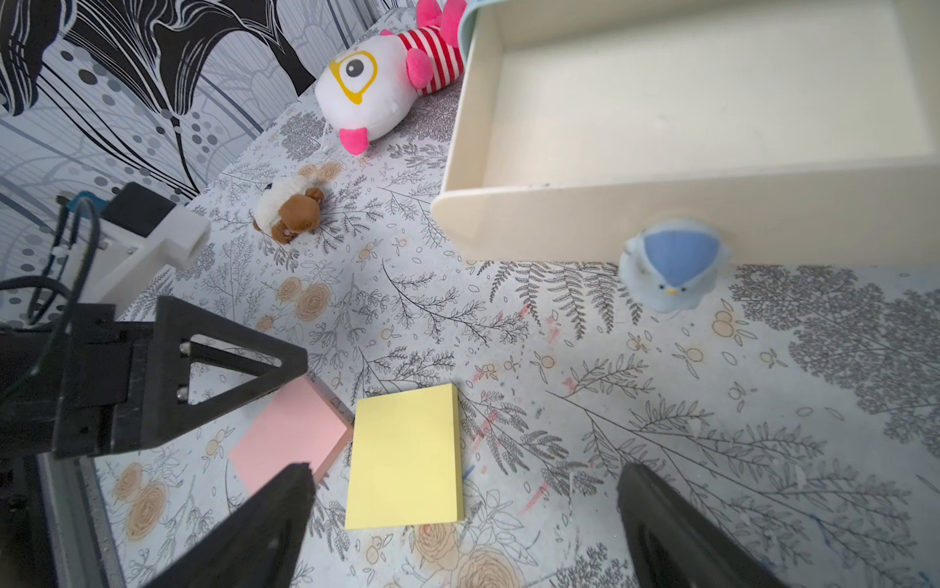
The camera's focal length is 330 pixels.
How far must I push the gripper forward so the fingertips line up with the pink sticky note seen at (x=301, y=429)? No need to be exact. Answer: around 5 in
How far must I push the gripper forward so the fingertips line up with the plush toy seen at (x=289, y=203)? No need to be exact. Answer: around 12 in
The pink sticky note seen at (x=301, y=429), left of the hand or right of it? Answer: left
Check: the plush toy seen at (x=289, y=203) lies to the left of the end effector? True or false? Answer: true
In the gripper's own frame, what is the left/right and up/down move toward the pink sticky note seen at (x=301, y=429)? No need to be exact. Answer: 5 in left / 4 in down
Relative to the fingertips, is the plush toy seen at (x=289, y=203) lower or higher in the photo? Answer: higher
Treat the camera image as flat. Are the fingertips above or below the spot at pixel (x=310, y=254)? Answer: below
